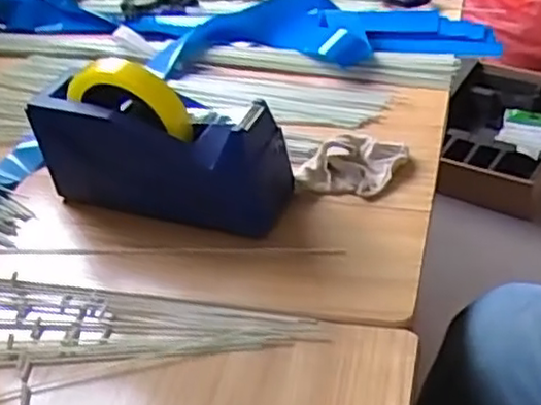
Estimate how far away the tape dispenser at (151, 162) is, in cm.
57.4
